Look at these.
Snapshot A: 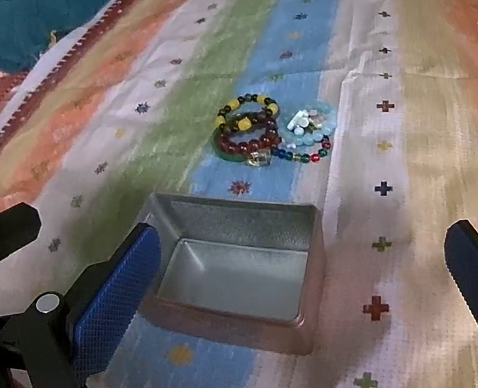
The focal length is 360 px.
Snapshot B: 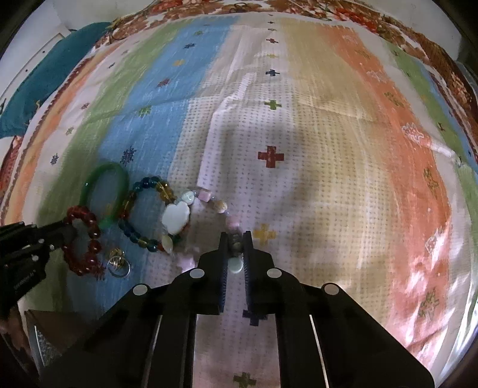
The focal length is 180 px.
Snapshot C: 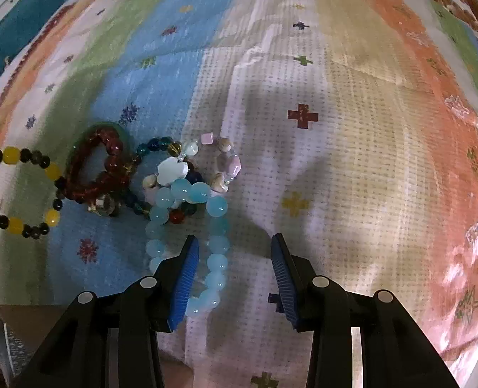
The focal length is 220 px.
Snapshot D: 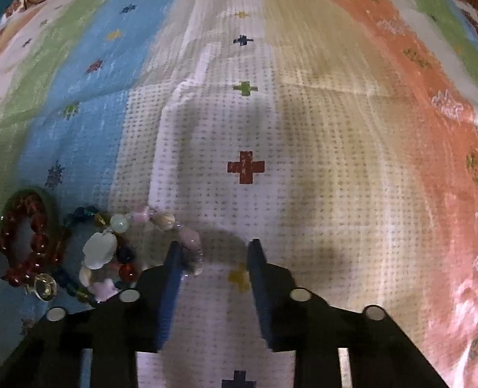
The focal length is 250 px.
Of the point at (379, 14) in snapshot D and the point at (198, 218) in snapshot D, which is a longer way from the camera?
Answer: The point at (379, 14) in snapshot D
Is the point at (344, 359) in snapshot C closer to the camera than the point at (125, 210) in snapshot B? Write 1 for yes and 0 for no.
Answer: 1
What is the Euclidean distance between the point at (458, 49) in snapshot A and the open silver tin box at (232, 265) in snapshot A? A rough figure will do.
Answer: Approx. 41 centimeters
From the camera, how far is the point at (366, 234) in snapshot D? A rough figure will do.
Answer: Approx. 12 centimeters
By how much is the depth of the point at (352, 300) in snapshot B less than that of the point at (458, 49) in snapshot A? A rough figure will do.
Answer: 34 centimeters
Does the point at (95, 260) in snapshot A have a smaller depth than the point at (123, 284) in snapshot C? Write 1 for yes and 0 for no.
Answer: 0
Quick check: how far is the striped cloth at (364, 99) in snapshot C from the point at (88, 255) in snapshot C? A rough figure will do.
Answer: Approx. 24 centimeters
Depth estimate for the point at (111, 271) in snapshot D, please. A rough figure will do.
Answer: Approx. 12 centimeters
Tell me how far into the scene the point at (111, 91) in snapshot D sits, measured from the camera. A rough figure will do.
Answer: Approx. 17 centimeters
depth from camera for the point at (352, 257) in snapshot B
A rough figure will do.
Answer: Approx. 11 centimeters
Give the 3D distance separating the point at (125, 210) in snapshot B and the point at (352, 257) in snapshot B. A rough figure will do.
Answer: Approx. 18 centimeters
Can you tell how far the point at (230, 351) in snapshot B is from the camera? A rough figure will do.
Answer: Approx. 9 centimeters
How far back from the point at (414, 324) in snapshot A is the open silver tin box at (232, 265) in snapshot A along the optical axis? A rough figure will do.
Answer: Approx. 8 centimeters
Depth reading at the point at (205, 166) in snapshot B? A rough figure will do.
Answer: Approx. 14 centimeters
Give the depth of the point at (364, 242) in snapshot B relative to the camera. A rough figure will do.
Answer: Approx. 11 centimeters
